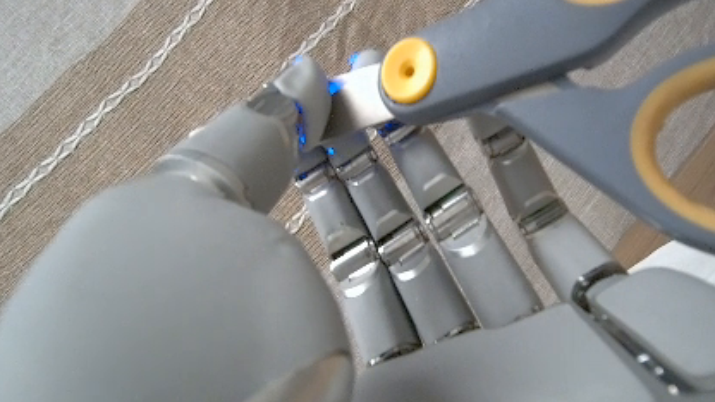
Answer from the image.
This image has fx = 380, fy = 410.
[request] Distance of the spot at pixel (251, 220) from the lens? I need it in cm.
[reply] Around 6.5 cm.
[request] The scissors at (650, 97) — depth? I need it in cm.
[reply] 7.4 cm, roughly.
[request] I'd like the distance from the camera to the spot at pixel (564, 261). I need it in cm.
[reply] That's 8.6 cm.
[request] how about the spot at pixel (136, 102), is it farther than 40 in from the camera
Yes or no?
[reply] no
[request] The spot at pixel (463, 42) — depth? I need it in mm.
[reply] It's about 95 mm away.
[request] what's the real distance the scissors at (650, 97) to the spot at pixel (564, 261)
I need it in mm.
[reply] 37 mm or so.
